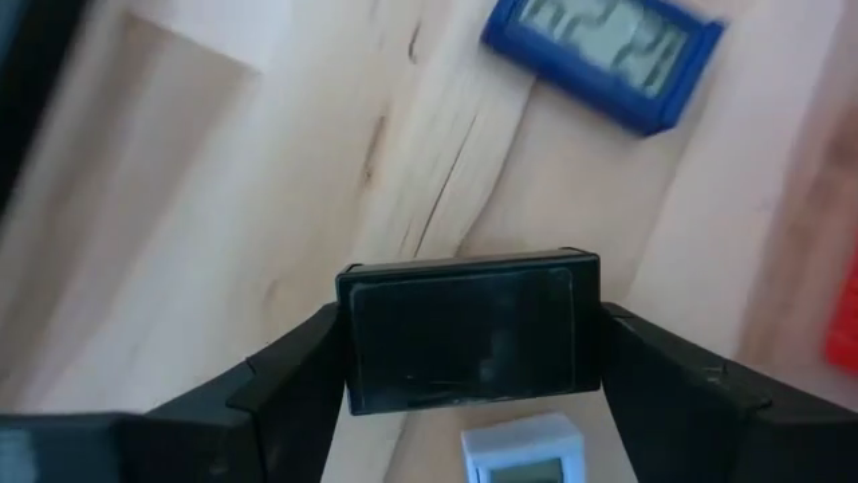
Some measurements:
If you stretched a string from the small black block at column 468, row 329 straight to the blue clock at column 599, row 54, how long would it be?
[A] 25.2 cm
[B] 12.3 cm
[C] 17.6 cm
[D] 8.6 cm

[D]

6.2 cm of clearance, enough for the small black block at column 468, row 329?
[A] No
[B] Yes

[B]

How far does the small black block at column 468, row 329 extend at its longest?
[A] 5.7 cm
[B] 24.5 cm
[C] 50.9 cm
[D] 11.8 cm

[A]

